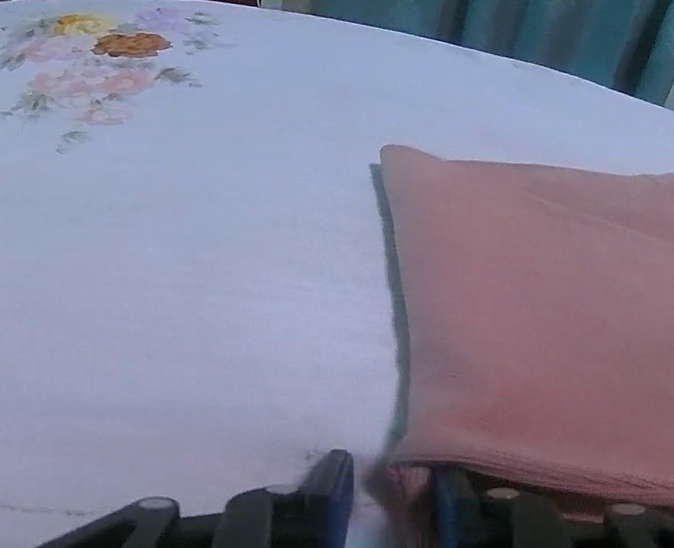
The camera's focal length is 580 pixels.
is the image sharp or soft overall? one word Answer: Soft
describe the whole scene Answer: A folded pink cloth lies on a pale, whitish covered surface, with black gripper fingers at its near edge. A floral print shows at the upper left of the surface, and teal folded fabric like a curtain hangs behind at the upper right.
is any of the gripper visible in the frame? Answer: Yes, along the bottom edge.
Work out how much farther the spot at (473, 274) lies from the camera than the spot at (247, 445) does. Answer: The gap is 5.7 centimeters.
